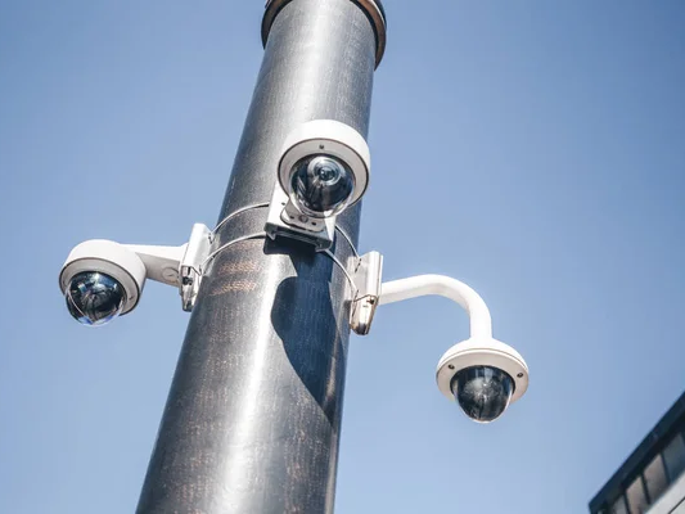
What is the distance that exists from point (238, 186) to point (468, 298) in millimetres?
832

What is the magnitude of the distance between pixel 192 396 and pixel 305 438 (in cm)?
29

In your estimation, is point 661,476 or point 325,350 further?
point 661,476

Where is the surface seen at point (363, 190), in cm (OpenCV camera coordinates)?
(5, -17, 221)

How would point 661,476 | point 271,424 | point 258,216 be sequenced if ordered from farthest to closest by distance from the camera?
point 661,476 > point 258,216 > point 271,424

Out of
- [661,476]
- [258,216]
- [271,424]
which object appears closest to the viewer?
[271,424]

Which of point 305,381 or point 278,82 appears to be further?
point 278,82

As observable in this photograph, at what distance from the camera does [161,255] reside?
2617 mm

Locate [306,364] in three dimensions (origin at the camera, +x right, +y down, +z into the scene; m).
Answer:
(-0.09, 0.27, 2.12)

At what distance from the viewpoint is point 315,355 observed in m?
2.15

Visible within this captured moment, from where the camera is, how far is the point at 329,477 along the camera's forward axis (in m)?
2.03

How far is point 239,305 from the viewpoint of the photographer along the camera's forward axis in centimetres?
220

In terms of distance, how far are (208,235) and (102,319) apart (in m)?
0.41

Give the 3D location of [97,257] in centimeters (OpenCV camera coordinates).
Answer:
(-74, 0, 253)

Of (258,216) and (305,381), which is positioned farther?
(258,216)

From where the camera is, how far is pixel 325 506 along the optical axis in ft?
6.45

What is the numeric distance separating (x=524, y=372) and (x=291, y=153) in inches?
37.9

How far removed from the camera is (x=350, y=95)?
2.89 metres

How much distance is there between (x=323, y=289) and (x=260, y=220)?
0.96 feet

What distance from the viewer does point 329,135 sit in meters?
2.14

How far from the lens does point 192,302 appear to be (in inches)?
97.1

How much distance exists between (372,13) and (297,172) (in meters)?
1.46

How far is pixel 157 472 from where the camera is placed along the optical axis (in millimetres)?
1928
